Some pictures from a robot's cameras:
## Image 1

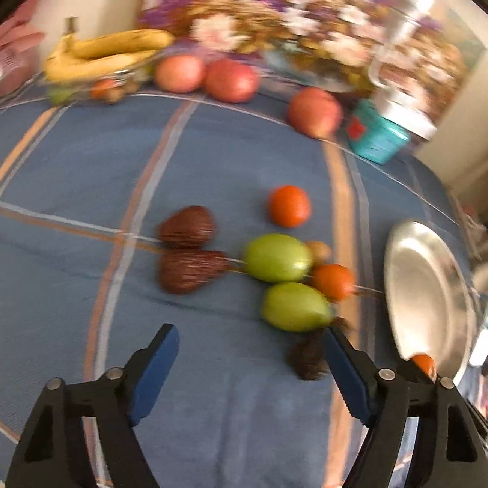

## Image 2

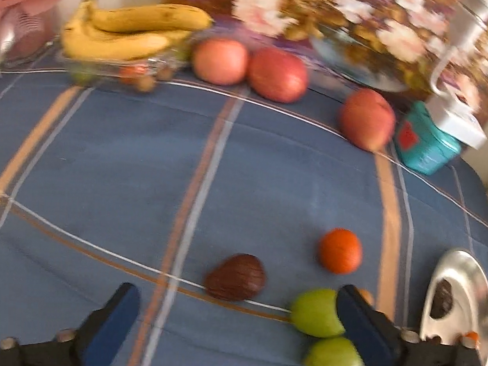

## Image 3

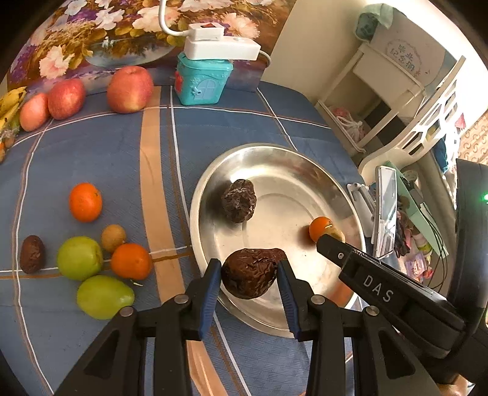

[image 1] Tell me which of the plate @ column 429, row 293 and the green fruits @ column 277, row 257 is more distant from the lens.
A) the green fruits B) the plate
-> B)
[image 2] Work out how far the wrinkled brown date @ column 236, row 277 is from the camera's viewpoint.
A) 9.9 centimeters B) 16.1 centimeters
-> B)
